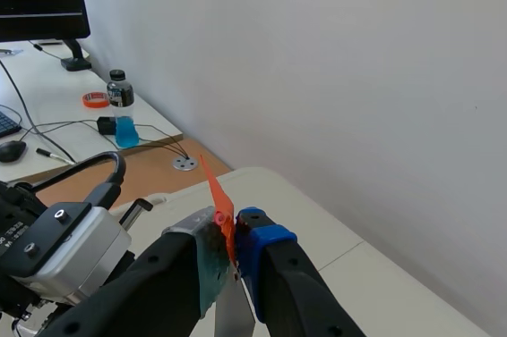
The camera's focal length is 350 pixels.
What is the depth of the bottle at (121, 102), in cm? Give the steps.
Physical size ≈ 22.1 cm
Endpoints: (116, 70), (130, 146)
Size in pixels = √((130 − 116)² + (146 − 70)²) = 77 px
Distance from the camera = focal length × physical size ÷ size in pixels = 350 × 22.1 ÷ 77 = 100.5 cm
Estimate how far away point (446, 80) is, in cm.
52.2
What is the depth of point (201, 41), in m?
0.93
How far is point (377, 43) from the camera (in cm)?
58.0
